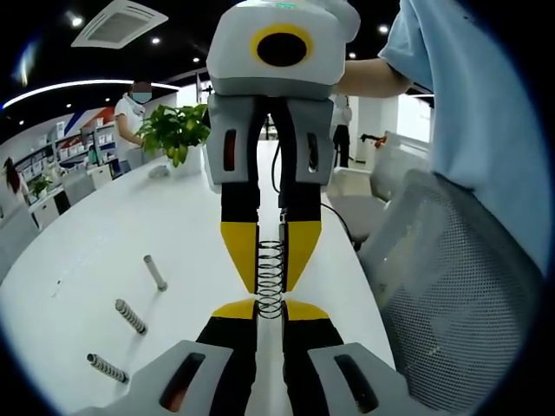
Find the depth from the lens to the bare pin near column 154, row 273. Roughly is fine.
20 cm.
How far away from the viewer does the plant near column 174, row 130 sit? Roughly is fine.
57 cm.
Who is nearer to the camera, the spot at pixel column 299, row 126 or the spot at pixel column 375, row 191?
The spot at pixel column 299, row 126.
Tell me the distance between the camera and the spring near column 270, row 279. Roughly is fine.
11 cm.
